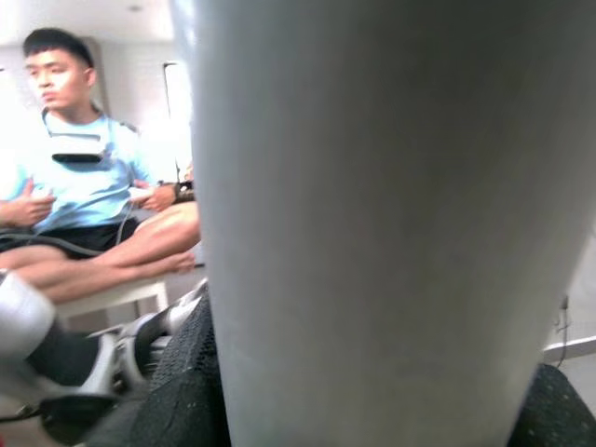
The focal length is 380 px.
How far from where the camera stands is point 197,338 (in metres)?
0.07

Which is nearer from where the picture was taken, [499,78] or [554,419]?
[499,78]

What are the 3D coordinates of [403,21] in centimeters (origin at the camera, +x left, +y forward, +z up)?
(-1.1, 3.8, 2.0)

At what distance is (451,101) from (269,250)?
2.9 cm

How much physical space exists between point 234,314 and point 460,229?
0.04 m

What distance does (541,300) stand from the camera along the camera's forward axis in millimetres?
54

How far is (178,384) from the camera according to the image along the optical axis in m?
0.06

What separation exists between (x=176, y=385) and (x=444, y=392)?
4.2cm

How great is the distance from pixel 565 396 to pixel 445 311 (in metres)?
0.04

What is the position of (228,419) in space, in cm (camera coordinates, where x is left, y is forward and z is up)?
(1.2, 6.5, -3.4)

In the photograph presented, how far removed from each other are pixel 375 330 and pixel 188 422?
3.4 centimetres

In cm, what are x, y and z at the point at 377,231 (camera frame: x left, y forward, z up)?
(-1.0, 4.6, -0.1)

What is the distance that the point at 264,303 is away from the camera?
5.5 cm

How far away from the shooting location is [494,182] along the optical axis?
4.3cm

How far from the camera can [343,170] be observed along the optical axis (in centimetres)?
4.4

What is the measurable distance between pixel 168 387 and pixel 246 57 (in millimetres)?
52

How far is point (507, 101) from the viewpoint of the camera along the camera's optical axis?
0.133 ft

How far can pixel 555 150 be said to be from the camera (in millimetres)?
43

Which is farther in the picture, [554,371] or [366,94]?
[554,371]

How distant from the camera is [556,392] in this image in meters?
0.07
